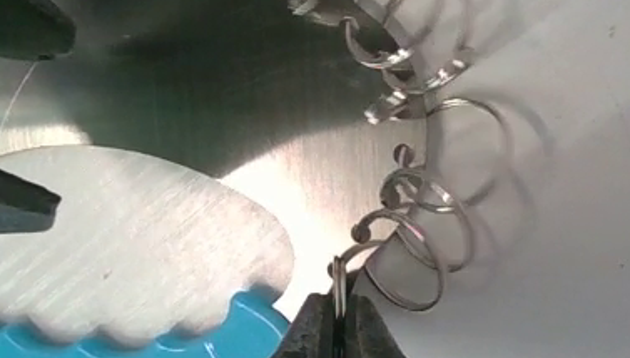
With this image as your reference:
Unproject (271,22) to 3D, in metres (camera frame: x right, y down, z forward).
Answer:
(-0.009, -0.032, 0.151)

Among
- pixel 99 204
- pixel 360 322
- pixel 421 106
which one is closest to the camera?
pixel 360 322

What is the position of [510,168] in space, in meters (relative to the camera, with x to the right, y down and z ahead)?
(0.038, -0.002, 0.137)

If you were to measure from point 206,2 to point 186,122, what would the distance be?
2.6 cm

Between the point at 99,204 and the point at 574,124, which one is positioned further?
the point at 99,204

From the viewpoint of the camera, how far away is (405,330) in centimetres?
14.8

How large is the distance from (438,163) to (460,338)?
36 millimetres

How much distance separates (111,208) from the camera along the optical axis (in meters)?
0.17

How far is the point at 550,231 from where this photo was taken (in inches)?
5.34

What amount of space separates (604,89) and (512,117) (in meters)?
0.02

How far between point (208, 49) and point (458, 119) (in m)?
0.06

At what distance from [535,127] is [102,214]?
101 mm

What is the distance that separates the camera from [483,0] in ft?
0.45

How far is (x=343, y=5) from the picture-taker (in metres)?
0.14

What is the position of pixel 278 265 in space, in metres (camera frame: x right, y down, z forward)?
(-0.008, 0.019, 0.157)

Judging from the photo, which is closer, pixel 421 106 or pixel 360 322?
pixel 360 322

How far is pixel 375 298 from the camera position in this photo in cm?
15.0

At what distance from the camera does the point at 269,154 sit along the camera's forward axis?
15.5 cm

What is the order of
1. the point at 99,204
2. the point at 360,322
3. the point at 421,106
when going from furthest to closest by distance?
1. the point at 99,204
2. the point at 421,106
3. the point at 360,322

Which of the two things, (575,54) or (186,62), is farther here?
(186,62)

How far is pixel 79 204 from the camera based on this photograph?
0.571 feet

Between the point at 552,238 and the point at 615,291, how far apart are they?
0.61 inches

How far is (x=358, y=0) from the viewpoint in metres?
0.14
